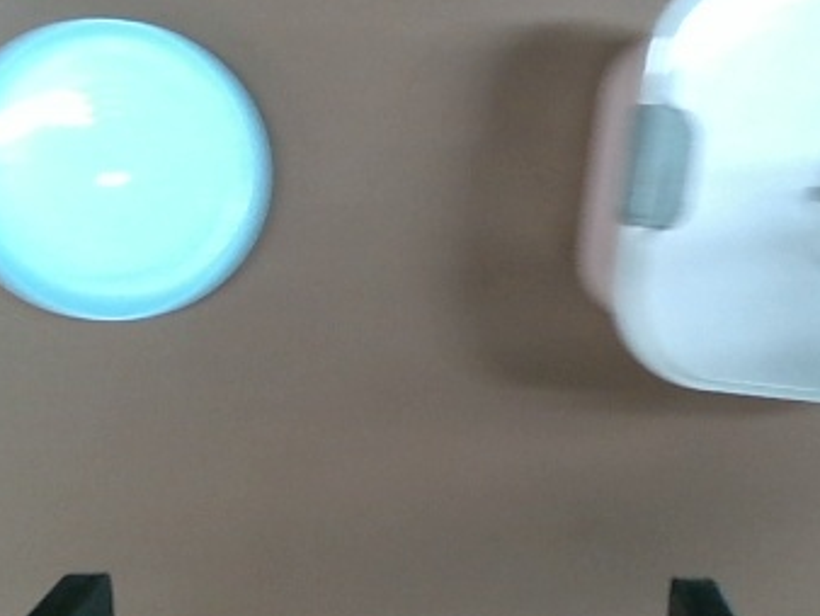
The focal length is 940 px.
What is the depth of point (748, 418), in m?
0.708
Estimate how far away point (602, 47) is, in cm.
65.1
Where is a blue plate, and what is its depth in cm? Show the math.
Pixel: (105, 149)
Edge pixels: (106, 20), (106, 318)
Size in pixels = 318 - 20 = 298 px
Physical size ≈ 18.5 cm
Depth = focal length × physical size / size in pixels = 940 × 18.5 / 298 = 58.4 cm
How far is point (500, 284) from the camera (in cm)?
65.7
